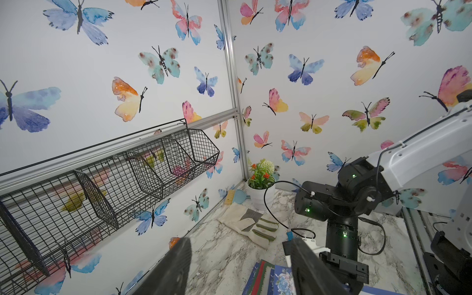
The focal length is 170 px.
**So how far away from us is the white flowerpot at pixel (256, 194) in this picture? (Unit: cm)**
About 71.2 centimeters.

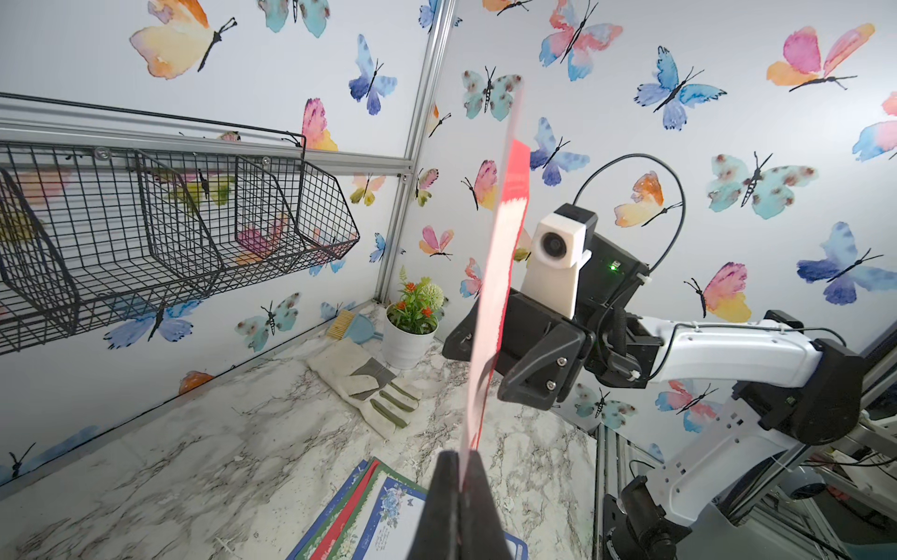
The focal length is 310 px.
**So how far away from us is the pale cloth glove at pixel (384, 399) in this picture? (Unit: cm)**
About 66.4 centimeters.

